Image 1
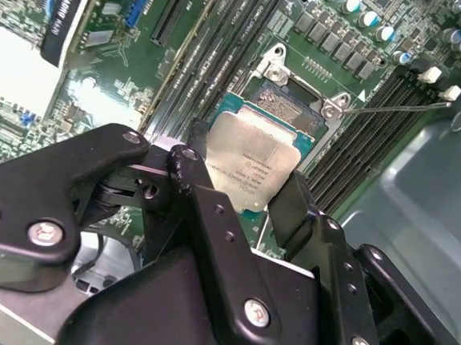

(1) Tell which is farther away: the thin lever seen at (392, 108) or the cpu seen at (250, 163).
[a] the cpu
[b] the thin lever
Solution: b
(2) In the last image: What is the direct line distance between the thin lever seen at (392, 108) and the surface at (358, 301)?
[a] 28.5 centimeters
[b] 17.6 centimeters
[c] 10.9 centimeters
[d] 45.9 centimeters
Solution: b
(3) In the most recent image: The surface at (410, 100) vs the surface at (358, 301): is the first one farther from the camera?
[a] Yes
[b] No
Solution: a
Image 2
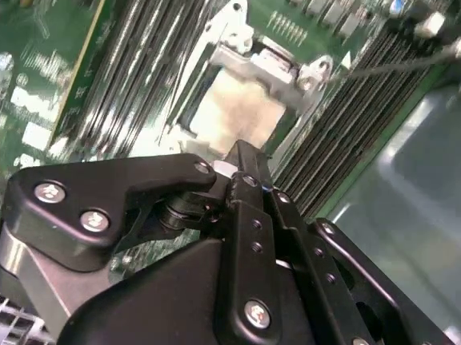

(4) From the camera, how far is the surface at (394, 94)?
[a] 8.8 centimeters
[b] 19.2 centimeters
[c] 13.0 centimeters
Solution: b
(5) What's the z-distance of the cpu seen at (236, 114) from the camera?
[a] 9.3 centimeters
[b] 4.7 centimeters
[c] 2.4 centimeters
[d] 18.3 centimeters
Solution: d
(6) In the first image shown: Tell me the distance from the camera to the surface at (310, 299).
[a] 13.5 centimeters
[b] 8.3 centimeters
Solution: b
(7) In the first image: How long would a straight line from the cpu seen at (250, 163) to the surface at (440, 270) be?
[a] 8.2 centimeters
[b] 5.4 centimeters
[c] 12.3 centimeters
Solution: c
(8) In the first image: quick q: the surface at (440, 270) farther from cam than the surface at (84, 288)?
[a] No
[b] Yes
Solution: a
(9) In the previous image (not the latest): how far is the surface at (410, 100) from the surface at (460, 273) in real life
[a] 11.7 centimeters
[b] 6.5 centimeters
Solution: a
